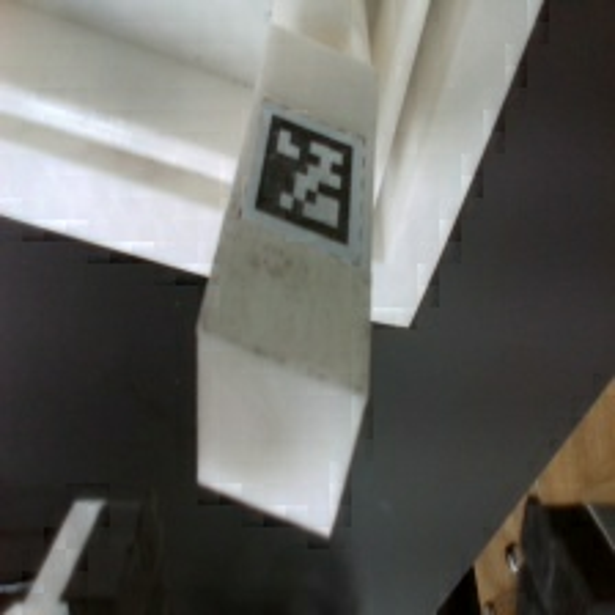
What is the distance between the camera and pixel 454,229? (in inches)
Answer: ~7.8 in.
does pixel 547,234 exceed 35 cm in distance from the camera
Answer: No.
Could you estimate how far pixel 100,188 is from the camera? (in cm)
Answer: ~14.6 cm.
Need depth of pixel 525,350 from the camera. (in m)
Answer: ~0.236 m.
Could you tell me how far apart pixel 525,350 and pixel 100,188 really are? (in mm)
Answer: ~210 mm.
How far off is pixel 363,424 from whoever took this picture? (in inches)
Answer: ~10.2 in.
